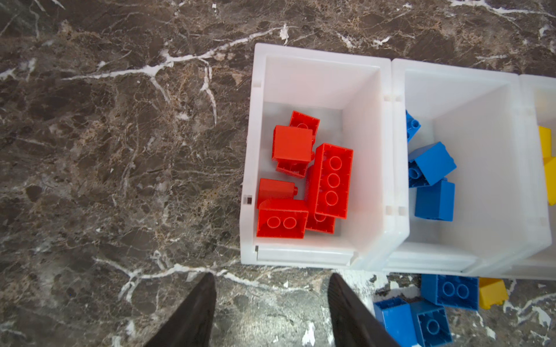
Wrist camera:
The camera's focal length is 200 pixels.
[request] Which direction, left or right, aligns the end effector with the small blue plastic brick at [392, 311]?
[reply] Looks like right.
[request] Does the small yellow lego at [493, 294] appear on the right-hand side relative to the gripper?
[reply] yes
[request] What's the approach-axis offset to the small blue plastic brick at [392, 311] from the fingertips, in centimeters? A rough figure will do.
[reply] 6 cm in the pointing direction.
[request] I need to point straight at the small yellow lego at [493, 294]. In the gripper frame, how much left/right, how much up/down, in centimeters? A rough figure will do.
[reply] Go 24 cm to the right and 12 cm down.
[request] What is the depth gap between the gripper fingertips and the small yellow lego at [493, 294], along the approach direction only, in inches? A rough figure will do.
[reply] That'd be 3 in.
